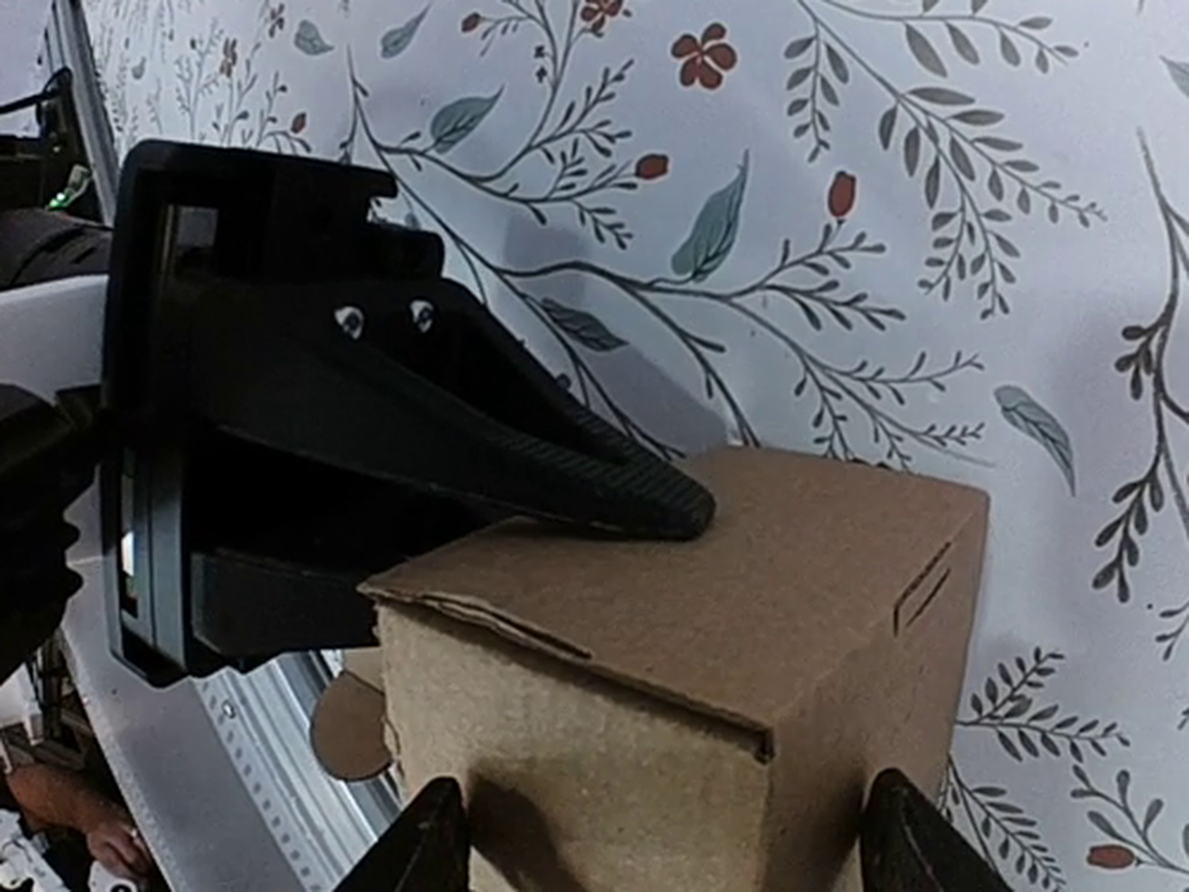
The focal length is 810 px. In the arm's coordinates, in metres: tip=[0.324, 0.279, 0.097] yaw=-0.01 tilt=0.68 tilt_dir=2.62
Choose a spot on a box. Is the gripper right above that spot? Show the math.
Box: at (664, 721)
Where the gripper would land: (664, 815)
Gap right in the image ≈ 0.011 m
Gap up in the image ≈ 0.024 m
Image right, in the arm's axes = (cos(yaw), sin(yaw)) = (cos(-0.01), sin(-0.01)) = (1.000, -0.010)
Image up, in the arm's axes = (-sin(yaw), cos(yaw)) = (0.010, 1.000)
Move = gap right × image right + gap up × image up = 0.011 × (1.000, -0.010) + 0.024 × (0.010, 1.000) = (0.011, 0.024) m
Target = tip + move = (0.324, 0.279) + (0.011, 0.024) = (0.335, 0.303) m
Length of the move = √(0.011² + 0.024²) = 0.026 m
Lined up (within 0.02 m)? 0.026 ≥ 0.02, so no
